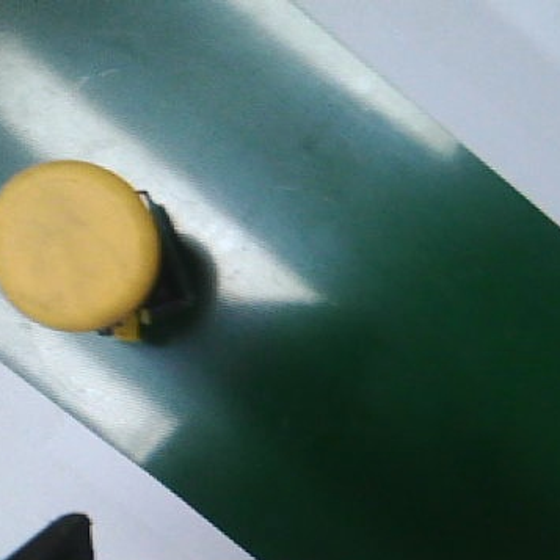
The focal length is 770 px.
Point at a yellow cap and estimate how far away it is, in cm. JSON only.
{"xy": [69, 231], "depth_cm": 17.0}
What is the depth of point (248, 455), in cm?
24.9
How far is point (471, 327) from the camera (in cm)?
25.0
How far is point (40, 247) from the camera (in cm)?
17.0
